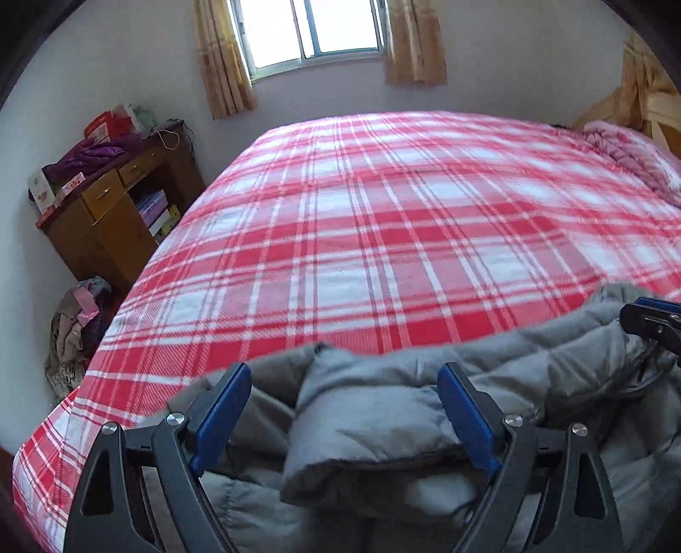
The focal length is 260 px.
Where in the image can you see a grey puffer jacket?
(383, 417)

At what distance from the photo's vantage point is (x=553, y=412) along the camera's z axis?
0.352 ft

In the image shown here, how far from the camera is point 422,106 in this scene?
4.633ft

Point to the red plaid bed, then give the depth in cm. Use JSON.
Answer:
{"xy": [383, 234], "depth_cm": 28.3}

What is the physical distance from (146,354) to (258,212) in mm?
253

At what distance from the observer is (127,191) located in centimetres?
106.5

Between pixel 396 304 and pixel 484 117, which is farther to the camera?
pixel 484 117

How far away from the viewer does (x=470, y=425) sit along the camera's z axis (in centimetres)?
7.6

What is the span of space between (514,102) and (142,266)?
8.879 ft

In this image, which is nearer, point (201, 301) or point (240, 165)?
point (201, 301)

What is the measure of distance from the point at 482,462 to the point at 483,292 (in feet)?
0.579

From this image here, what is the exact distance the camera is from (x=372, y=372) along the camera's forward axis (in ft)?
0.445

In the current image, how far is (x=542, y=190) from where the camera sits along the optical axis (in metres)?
0.323

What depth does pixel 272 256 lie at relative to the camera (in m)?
0.283

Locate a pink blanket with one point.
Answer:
[629, 153]

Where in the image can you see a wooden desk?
[114,212]

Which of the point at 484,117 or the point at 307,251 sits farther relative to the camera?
the point at 484,117

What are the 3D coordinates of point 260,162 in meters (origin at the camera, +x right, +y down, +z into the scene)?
(-0.202, -0.317, 0.566)

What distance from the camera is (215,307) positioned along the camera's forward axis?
0.241 m

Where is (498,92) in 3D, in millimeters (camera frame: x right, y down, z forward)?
(1125, -1442, 1231)

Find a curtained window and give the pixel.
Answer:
[319,30]

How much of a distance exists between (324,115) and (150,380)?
1825 millimetres
